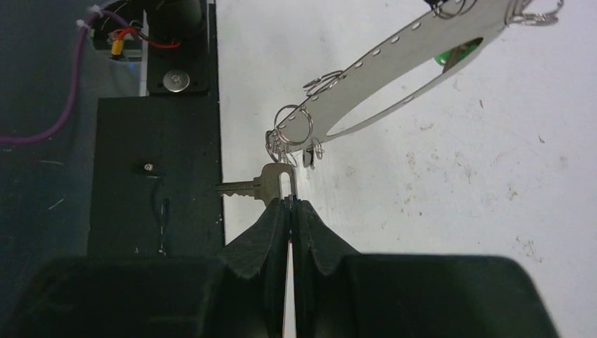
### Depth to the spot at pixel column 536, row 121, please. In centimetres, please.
41cm.

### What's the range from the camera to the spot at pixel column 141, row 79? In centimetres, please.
36cm.

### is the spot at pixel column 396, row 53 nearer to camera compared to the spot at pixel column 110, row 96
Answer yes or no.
Yes.

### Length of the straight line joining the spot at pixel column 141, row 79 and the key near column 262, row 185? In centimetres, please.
29cm.

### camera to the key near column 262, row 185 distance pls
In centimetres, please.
16cm.

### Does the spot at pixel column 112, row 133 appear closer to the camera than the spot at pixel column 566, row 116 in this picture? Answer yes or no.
Yes.

